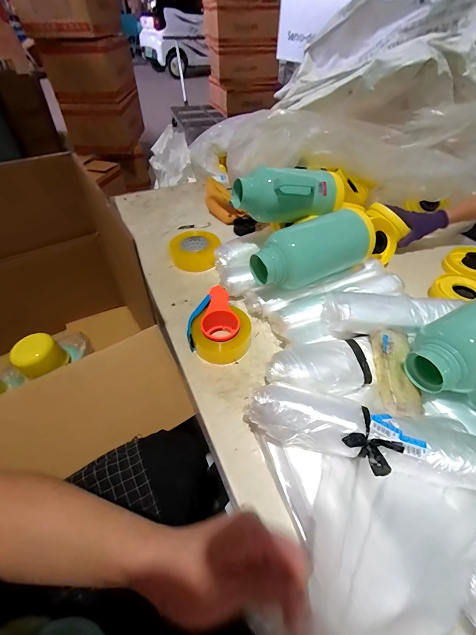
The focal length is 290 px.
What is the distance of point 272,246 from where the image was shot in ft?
1.933

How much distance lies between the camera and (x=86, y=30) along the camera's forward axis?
139.1 cm

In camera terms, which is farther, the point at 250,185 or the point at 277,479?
the point at 250,185

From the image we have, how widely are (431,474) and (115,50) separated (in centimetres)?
218.4

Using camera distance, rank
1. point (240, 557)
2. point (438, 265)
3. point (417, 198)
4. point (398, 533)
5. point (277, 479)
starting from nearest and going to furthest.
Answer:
point (240, 557), point (398, 533), point (277, 479), point (438, 265), point (417, 198)

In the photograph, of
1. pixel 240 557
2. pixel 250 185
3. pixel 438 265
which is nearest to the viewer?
pixel 240 557

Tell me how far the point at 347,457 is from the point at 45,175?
80.2cm

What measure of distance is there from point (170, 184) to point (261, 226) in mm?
486

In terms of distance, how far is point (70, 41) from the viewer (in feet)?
4.728

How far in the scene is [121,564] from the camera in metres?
0.231

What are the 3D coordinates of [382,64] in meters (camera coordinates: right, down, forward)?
(0.383, -0.671, 0.760)

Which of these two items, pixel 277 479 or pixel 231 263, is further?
pixel 231 263

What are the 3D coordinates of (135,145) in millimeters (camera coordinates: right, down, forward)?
(-687, -1151, 1915)

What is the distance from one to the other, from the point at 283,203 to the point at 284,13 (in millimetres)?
2326

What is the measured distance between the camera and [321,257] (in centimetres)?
60.3

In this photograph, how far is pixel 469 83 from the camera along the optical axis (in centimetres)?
81.9

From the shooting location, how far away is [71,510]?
0.920 feet

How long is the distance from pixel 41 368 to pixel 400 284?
783 millimetres

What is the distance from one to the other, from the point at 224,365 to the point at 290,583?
0.395 meters

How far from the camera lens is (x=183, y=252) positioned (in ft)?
2.578

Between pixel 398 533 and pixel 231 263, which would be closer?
pixel 398 533

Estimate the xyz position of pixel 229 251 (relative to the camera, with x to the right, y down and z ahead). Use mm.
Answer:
(-21, -173, 745)

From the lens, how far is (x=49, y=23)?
133.8 cm
